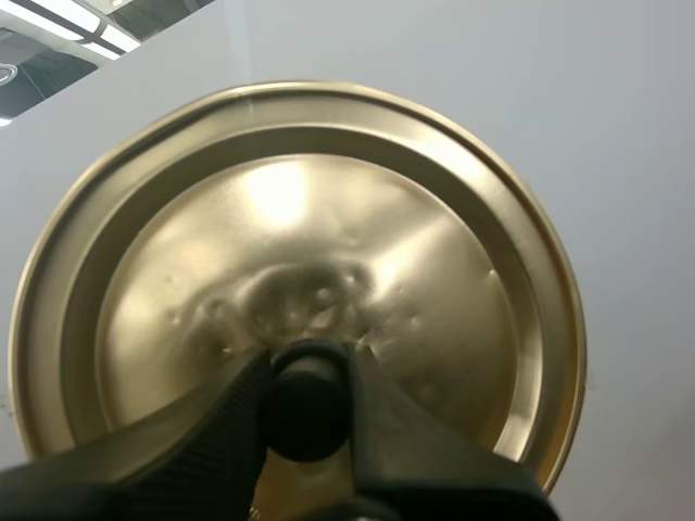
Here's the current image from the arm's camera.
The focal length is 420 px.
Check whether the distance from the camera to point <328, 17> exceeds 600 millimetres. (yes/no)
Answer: No.
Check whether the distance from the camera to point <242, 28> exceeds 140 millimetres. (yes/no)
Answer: Yes.
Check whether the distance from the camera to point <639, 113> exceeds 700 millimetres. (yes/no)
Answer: No.
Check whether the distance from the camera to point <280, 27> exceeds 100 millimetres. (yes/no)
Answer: Yes.
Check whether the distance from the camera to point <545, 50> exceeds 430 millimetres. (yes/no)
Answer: No.
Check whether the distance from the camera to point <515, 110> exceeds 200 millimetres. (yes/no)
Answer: Yes.
